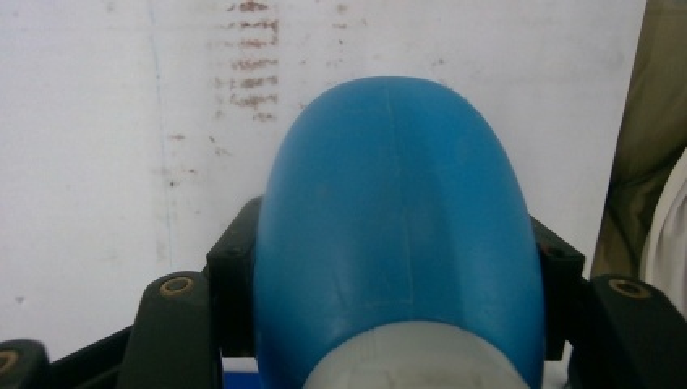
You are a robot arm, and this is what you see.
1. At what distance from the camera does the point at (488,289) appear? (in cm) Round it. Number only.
7
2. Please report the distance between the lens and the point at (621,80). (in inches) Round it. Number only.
9
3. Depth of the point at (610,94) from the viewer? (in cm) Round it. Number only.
22
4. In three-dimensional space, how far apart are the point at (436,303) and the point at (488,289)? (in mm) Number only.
11
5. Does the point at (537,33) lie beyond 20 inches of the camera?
Nope.
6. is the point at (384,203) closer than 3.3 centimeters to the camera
Nope.
